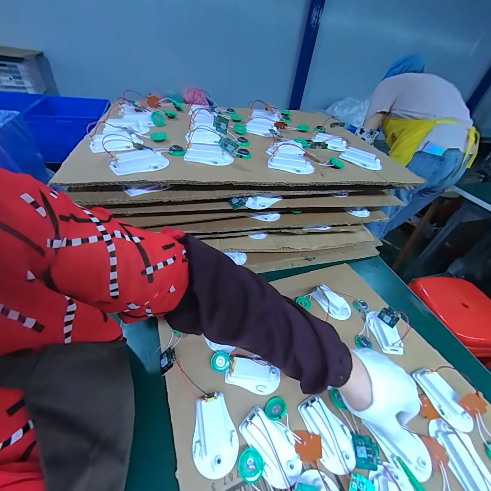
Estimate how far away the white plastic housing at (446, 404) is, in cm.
33.2
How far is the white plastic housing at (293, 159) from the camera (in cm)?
40.2
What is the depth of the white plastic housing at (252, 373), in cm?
32.8
